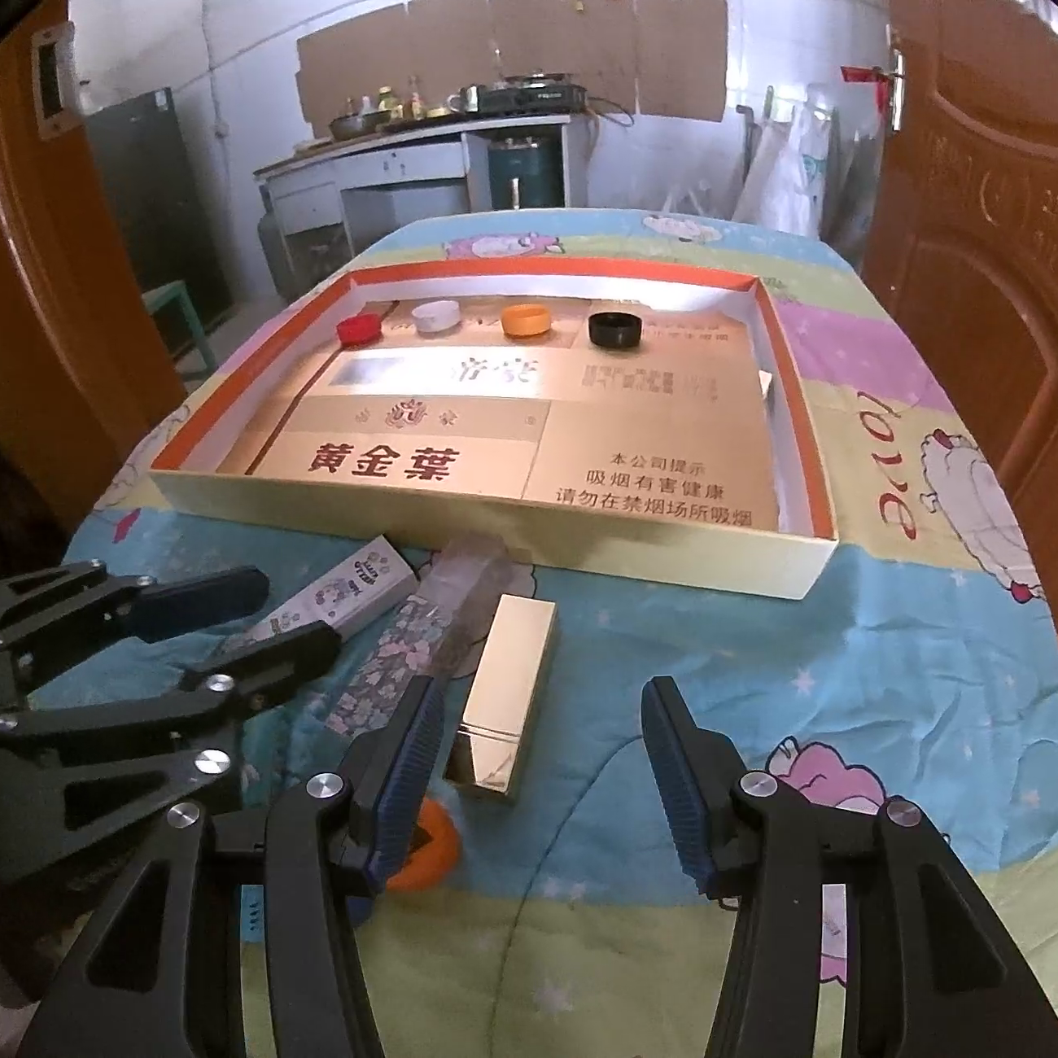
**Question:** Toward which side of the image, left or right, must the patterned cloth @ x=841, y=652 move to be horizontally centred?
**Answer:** left

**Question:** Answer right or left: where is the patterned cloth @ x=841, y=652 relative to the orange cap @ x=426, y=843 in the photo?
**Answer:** right

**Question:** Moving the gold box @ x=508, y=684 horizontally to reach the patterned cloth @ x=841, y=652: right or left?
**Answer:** right

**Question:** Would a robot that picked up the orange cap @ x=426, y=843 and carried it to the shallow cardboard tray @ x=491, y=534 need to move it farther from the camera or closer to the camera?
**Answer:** farther

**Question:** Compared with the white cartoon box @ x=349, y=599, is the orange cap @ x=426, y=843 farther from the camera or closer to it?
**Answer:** closer

